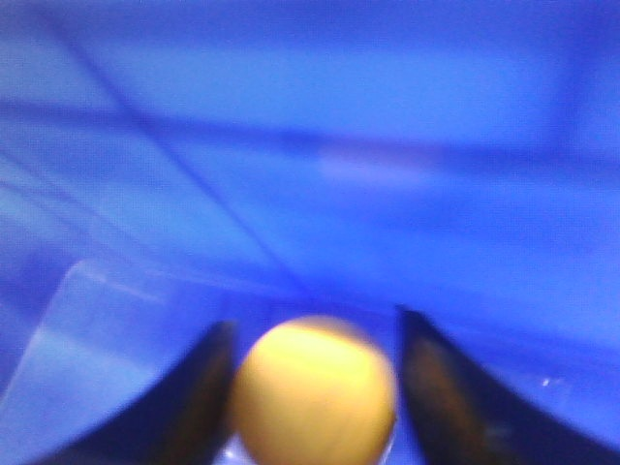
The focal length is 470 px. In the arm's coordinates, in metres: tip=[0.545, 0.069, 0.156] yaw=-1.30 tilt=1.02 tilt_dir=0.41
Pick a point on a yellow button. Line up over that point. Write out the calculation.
Yellow button: at (316, 392)
Spot straight below the gripper: (316, 351)
Offset right in the image: about 0.003 m
Offset up in the image: about -0.015 m
Image right, in the arm's axes = (cos(yaw), sin(yaw)) = (cos(-1.30), sin(-1.30)) = (0.267, -0.964)
Image up, in the arm's axes = (-sin(yaw), cos(yaw)) = (0.964, 0.267)
Move = offset right * image right + offset up * image up = 0.003 * (0.267, -0.964) + (-0.015) * (0.964, 0.267) = (-0.014, -0.007) m
Goal = tip + move = (0.545, 0.069) + (-0.014, -0.007) = (0.531, 0.062) m
Distance to move = sqrt((-0.014)^2 + (-0.007)^2) = 0.016 m
Lined up before the move (within 0.02 m)? 0.016 < 0.02, so yes
